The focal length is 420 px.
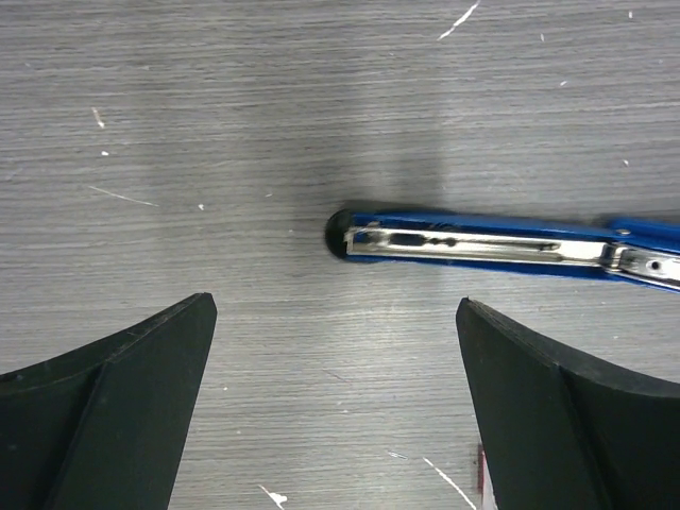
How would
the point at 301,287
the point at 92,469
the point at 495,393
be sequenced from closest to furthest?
the point at 92,469 → the point at 495,393 → the point at 301,287

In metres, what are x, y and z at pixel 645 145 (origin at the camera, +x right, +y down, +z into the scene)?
(0.159, -0.058, 0.215)

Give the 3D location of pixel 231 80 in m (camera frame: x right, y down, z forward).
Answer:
(-0.054, -0.088, 0.207)

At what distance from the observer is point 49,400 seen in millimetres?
65

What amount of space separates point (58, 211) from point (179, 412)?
0.162 metres

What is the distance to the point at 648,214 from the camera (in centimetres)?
22.3

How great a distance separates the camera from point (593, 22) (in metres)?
0.201

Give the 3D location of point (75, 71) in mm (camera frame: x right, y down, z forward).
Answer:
(-132, -92, 205)

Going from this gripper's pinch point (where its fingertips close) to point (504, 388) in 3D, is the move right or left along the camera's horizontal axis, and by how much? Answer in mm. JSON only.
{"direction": "right", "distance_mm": 44}

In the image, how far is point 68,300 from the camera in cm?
23.3

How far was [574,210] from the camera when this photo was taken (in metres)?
0.222

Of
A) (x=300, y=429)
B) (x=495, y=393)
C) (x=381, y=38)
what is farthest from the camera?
(x=300, y=429)

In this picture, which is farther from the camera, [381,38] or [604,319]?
[604,319]

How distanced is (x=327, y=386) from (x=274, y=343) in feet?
0.134

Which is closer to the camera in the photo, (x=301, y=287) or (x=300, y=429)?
(x=301, y=287)

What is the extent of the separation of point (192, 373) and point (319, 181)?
12.3 centimetres

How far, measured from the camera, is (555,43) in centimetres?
20.3

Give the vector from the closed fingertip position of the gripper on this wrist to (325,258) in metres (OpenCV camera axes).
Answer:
(-0.006, -0.016, 0.078)

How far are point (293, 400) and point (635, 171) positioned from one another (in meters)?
0.227

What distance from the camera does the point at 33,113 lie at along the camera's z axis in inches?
8.26

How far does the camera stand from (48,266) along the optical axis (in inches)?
8.98

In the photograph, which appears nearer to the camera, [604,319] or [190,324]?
[190,324]

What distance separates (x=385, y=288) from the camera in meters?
0.232

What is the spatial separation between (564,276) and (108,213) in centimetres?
25.0

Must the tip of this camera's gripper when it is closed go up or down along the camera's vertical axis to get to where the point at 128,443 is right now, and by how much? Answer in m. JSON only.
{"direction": "down", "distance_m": 0.024}

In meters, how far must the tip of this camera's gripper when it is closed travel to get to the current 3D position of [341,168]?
0.092

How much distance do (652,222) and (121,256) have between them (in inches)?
11.43
